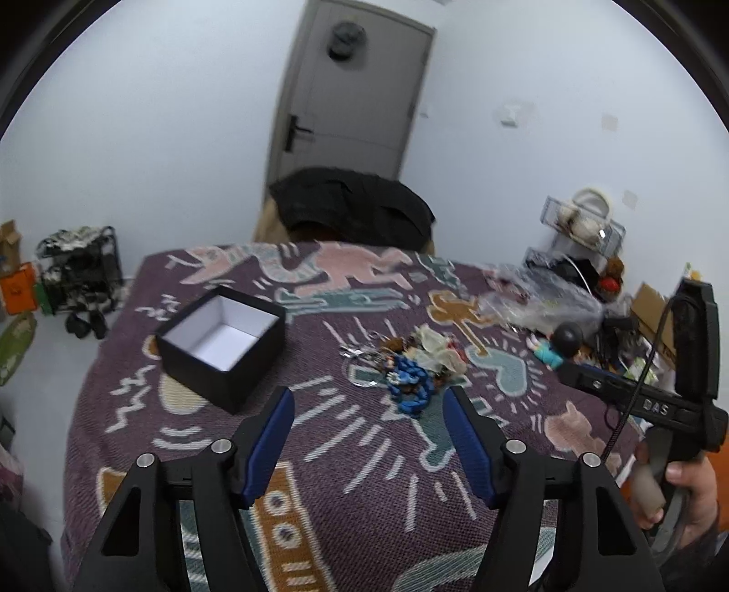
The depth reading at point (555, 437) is 28.3 cm.
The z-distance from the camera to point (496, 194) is 108.7 cm.
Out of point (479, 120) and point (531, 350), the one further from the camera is point (479, 120).
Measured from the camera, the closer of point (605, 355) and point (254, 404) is point (254, 404).
